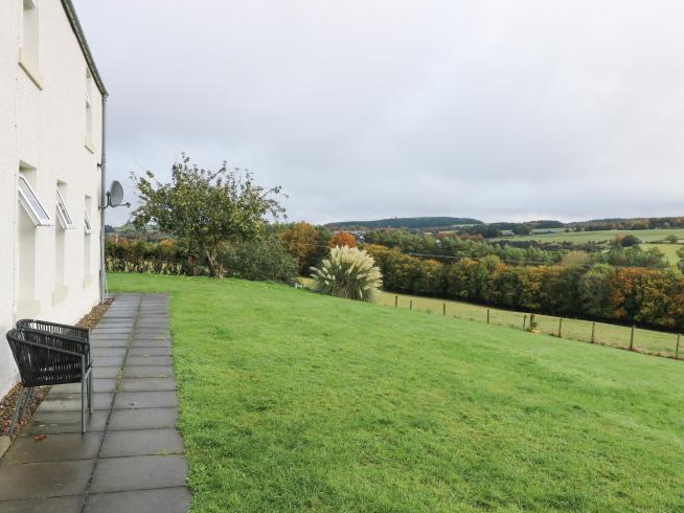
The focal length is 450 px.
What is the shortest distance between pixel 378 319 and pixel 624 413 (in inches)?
220

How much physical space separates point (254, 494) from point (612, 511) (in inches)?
82.8

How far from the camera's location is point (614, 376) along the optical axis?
6.92 meters

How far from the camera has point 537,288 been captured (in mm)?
44901

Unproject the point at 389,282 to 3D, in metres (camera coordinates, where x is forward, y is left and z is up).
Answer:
(52.19, -5.55, -2.99)

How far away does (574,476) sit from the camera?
3.04 meters

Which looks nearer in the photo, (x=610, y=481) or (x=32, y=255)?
(x=610, y=481)

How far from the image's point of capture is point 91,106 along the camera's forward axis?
872cm

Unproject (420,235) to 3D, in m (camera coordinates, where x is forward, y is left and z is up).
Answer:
(59.28, -10.47, 2.84)

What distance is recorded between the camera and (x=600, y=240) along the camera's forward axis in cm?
5216

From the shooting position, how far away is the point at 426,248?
53358 mm

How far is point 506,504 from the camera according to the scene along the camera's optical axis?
264 centimetres

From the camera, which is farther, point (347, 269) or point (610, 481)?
point (347, 269)

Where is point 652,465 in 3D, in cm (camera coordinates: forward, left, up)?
(335, -233, -157)

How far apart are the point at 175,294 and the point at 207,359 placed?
6636mm

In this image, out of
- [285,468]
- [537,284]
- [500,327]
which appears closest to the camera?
[285,468]

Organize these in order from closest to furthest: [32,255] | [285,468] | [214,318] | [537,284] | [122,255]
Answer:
[285,468] → [32,255] → [214,318] → [122,255] → [537,284]

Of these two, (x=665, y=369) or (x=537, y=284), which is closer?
(x=665, y=369)

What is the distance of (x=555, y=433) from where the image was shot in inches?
150

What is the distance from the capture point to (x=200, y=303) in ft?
33.7

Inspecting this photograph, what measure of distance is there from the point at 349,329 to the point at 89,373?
502 centimetres

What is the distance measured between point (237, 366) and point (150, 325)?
3.07m

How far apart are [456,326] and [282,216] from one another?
9.89 metres
